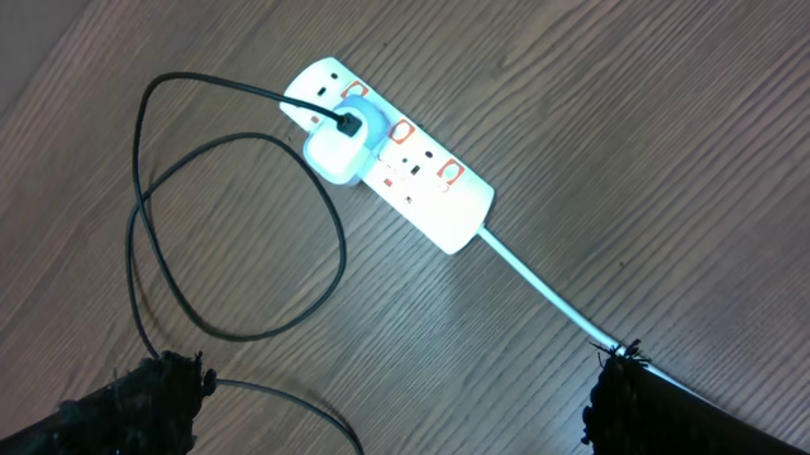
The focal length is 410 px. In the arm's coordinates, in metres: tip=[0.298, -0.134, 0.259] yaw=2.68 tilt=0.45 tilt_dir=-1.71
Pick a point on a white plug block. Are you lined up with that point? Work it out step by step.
White plug block: pixel (411, 171)
Going straight down, the gripper lands at: (449, 265)
Error right in the image ≈ -0.031 m
Error up in the image ≈ 0.080 m
Image right, in the arm's axes = (cos(yaw), sin(yaw)) = (cos(2.68), sin(2.68)) = (-0.895, 0.445)
Image up, in the arm's axes = (-sin(yaw), cos(yaw)) = (-0.445, -0.895)
Move = error right × image right + error up × image up = -0.031 × (-0.895, 0.445) + 0.080 × (-0.445, -0.895) = (-0.008, -0.085) m
New position = tip + move = (0.298, -0.134) + (-0.008, -0.085) = (0.290, -0.219) m
Distance to move = √((-0.008)² + (-0.085)²) = 0.085 m
Lined up (within 0.02 m)? 0.085 ≥ 0.02, so no
